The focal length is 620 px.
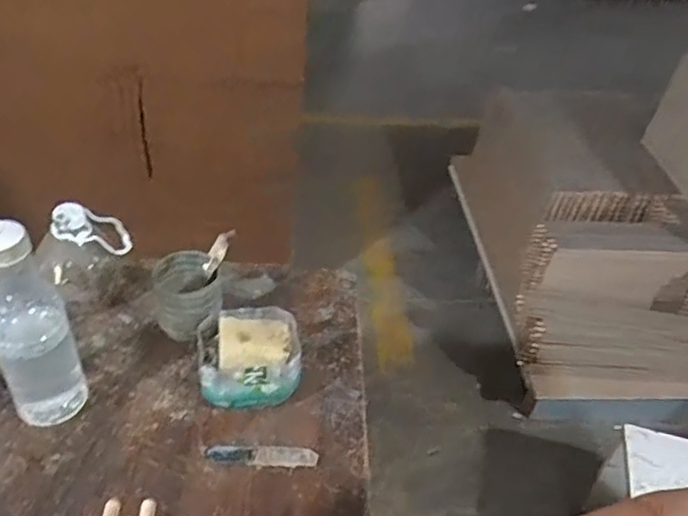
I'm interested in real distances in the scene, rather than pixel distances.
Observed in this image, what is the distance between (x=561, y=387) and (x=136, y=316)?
108.1 centimetres

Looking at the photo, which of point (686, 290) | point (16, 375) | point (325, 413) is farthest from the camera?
point (686, 290)

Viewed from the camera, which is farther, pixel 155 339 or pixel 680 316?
pixel 680 316

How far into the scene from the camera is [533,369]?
145.3cm

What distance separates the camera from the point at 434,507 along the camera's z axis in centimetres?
136.9

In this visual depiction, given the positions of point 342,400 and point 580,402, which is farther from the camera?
point 580,402

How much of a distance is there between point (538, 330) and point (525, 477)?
340mm

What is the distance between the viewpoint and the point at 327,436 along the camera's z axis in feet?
1.970

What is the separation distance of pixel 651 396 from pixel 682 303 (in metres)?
0.237

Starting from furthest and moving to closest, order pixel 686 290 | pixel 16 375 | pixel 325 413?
pixel 686 290 → pixel 325 413 → pixel 16 375

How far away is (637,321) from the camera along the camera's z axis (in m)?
1.420

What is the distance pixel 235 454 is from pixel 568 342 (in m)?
1.054

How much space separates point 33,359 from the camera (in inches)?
21.50

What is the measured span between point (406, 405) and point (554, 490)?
0.386 metres

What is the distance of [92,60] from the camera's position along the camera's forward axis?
1.426 meters

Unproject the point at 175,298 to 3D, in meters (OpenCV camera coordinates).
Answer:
(-0.173, 0.041, 0.642)

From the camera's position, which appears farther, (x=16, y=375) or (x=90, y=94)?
(x=90, y=94)

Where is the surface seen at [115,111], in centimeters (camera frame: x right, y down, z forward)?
(-55.0, -35.2, 150.3)

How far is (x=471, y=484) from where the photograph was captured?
4.596ft

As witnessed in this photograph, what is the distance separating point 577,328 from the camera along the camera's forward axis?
142.9 cm

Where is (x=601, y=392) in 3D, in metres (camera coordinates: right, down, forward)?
(0.603, 0.315, 1.463)

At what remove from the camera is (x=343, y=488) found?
563 millimetres

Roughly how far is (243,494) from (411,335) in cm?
116.0
